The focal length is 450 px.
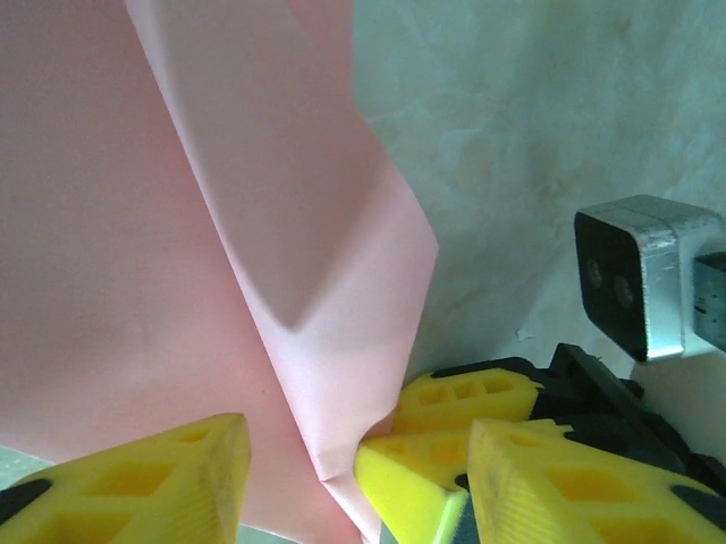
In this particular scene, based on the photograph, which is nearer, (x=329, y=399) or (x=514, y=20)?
(x=329, y=399)

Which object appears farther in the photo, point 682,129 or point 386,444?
point 682,129

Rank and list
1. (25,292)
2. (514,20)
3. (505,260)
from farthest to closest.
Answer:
(505,260)
(514,20)
(25,292)

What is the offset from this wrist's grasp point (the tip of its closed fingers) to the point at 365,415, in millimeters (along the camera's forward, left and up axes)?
(50, -2, -11)

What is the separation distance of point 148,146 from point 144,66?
18 mm

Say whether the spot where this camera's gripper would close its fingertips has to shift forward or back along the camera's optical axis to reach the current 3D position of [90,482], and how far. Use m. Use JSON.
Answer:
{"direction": "back", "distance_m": 0.029}

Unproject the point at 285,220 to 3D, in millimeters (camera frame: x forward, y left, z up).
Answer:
(125, 20, 16)

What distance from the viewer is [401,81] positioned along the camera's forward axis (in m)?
0.143

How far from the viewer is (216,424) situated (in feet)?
0.276

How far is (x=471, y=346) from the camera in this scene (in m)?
0.193

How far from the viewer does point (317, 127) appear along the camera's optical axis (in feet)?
0.416

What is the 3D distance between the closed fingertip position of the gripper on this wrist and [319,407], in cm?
4.4

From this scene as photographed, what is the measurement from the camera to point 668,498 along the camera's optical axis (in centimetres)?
6.1

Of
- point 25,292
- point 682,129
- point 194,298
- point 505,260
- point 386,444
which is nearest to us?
point 25,292

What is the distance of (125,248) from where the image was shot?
0.107m

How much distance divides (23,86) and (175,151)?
0.031m

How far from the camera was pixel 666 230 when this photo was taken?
0.359 feet

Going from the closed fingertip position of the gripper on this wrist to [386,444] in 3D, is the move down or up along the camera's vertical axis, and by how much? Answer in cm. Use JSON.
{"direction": "down", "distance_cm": 1.9}

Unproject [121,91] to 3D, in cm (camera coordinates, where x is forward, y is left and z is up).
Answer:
(10.0, 5.3, 4.2)

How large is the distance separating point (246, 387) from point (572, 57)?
18.9 cm

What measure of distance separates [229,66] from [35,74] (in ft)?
0.136

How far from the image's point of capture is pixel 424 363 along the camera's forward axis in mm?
178

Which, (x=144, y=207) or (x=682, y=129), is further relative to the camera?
(x=682, y=129)

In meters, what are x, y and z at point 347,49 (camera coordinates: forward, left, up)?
(0.130, 0.002, 0.066)

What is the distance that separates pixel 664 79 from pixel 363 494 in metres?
0.263

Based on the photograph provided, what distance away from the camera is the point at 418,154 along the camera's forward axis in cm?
15.3

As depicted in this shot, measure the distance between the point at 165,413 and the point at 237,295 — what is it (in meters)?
0.038
